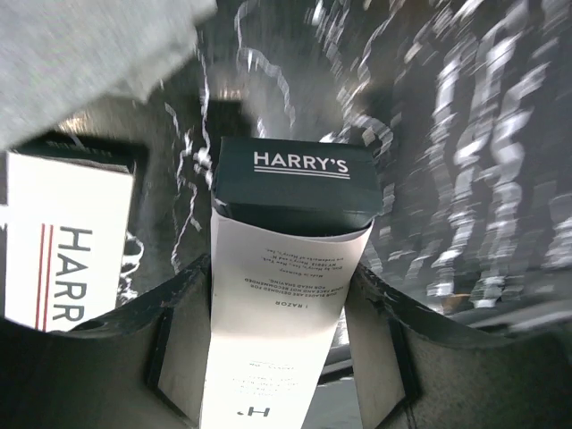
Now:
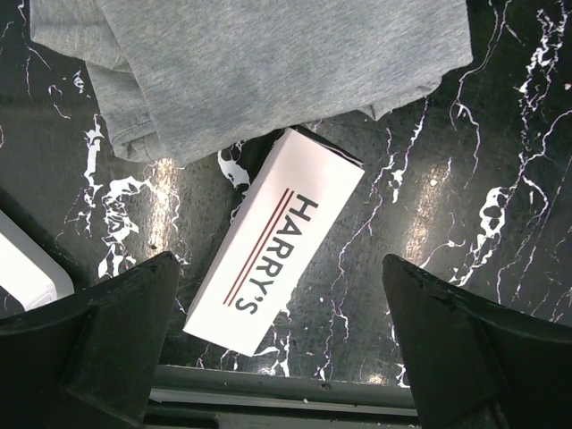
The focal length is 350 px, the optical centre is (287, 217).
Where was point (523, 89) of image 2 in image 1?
[318, 13]
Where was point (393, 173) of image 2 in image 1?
[197, 154]
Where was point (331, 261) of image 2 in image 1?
[165, 269]
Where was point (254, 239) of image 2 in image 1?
[32, 290]
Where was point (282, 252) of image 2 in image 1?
[75, 293]
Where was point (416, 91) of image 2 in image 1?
[171, 53]
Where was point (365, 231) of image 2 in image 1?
[190, 226]
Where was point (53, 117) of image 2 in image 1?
out of view
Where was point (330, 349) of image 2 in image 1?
hidden
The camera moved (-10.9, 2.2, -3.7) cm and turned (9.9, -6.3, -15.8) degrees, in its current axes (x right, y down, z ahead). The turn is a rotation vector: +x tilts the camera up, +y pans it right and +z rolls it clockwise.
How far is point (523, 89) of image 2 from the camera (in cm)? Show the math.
Match in image 1: (318, 13)
Lens distortion: small
Corrected for the turn = (318, 13) rotated by (-9.9, 6.3, 15.8) degrees = (397, 103)
Shift in x = 397 - 523 = -126 px
Pixels from centre = 397 - 287 = 110 px
Depth = (focal length * move right - pixels from centre * move ahead) / shift = (350 * (-10.9) - 110 * (-3.7)) / (-126) = (-3815 - (-407)) / (-126) = -3408 / (-126) = 27.0 cm
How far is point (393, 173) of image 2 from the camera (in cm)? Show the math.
Match in image 1: (197, 154)
Lens distortion: small
Corrected for the turn = (197, 154) rotated by (-9.9, 6.3, 15.8) degrees = (250, 199)
Shift in x = 250 - 393 = -143 px
Pixels from centre = 250 - 287 = -37 px
Depth = (focal length * move right - pixels from centre * move ahead) / shift = (350 * (-10.9) - (-37) * (-3.7)) / (-143) = (-3815 - 136.9) / (-143) = -3951.9 / (-143) = 27.6 cm
